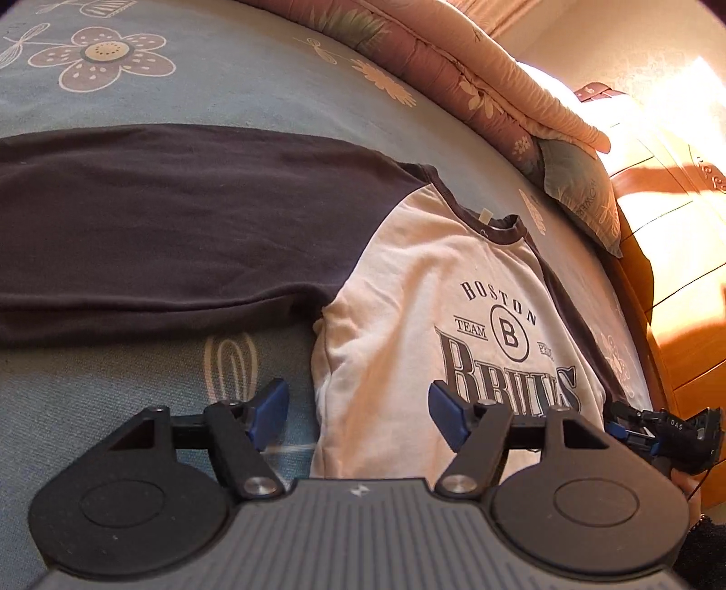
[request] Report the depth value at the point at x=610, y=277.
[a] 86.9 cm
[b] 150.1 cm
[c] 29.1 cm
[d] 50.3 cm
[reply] a
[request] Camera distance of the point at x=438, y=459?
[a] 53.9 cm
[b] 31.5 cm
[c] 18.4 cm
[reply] c
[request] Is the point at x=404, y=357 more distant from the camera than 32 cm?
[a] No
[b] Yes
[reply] a
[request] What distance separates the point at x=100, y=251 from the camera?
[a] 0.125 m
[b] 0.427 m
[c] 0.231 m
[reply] a
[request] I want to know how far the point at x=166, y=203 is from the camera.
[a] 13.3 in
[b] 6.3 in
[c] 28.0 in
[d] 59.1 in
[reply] b
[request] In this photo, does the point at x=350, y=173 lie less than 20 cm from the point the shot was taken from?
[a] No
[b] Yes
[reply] a
